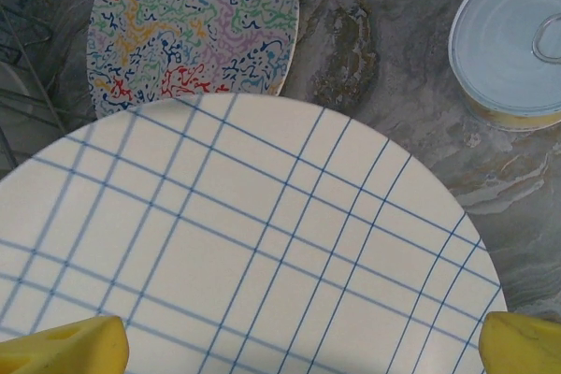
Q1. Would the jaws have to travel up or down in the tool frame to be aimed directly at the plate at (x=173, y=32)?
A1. up

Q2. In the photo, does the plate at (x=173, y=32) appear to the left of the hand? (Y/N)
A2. Y

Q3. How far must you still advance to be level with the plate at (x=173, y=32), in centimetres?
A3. 30.5 cm

